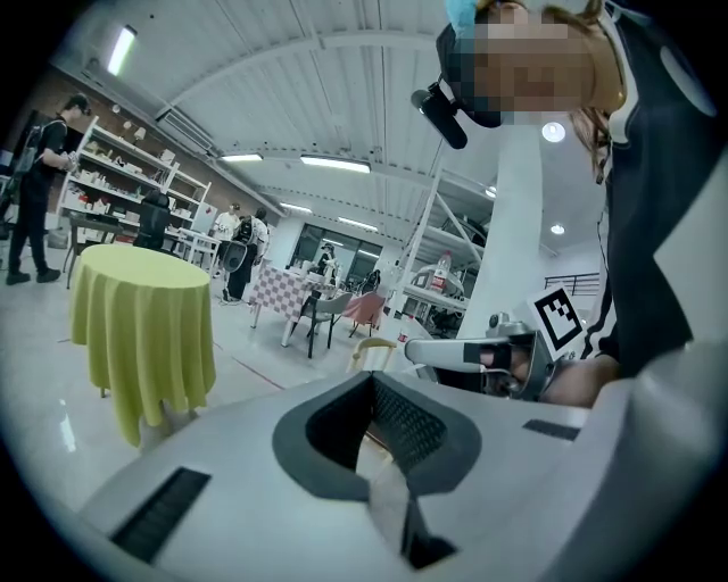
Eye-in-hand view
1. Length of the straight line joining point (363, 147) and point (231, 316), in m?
2.99 meters
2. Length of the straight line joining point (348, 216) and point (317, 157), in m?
2.34 meters
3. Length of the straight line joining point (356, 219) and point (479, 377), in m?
4.78 meters
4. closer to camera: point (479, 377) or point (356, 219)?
Point (479, 377)
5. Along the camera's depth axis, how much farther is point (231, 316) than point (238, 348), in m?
0.49 meters
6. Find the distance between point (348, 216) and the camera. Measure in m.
4.52 meters
